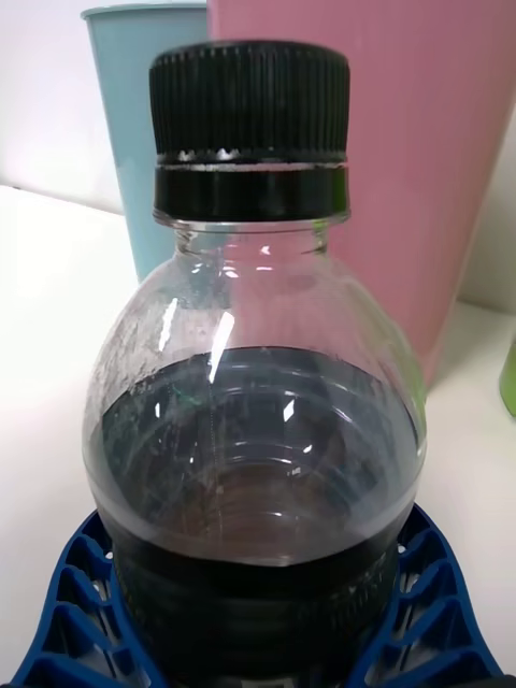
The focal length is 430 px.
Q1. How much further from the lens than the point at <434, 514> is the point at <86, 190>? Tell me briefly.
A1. The difference in camera distance, the point at <86, 190> minus the point at <434, 514>, is 0.450 m.

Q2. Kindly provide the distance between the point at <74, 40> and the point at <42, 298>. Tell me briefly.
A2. The Euclidean distance from the point at <74, 40> to the point at <42, 298> measures 0.364 m.

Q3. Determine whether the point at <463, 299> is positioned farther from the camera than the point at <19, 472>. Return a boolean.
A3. True

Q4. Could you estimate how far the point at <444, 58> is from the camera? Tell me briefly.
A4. The distance from the camera to the point at <444, 58> is 0.157 m.

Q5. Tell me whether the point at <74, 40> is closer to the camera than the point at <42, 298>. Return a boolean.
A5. False

